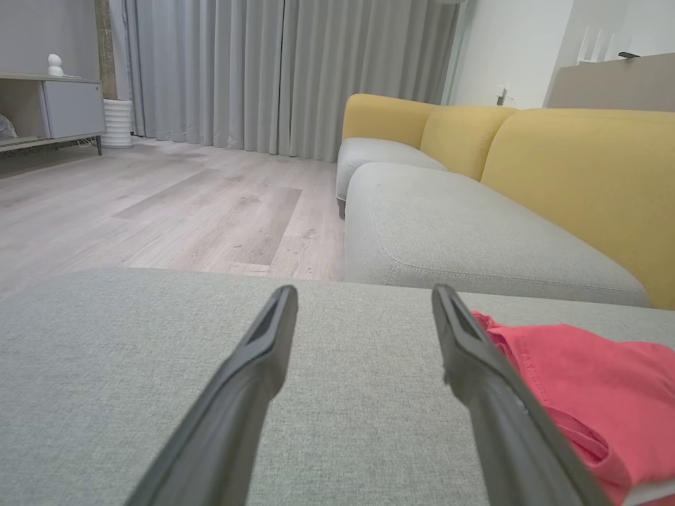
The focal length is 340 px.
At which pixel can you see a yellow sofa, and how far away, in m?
[650,190], 0.687 m

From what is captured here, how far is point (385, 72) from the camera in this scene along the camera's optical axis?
10.927 ft

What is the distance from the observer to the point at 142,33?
3215mm

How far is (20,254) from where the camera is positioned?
3.704 ft

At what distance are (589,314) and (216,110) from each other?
370.3cm

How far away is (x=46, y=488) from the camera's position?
0.541 feet

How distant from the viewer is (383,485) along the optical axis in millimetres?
175

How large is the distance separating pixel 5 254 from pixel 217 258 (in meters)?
0.64

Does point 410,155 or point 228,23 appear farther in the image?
point 228,23

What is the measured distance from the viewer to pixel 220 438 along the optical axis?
0.06 meters

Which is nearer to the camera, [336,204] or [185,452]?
[185,452]

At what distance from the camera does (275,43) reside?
3240 millimetres

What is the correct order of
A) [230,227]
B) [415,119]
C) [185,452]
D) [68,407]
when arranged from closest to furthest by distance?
1. [185,452]
2. [68,407]
3. [230,227]
4. [415,119]

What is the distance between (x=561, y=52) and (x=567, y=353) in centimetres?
191.9

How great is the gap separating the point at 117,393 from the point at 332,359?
0.14 m

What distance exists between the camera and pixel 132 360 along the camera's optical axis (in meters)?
0.25

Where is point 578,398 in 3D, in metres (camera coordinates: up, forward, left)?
(-0.087, 0.189, -0.144)

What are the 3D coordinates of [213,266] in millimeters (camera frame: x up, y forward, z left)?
(-45, 1201, 422)
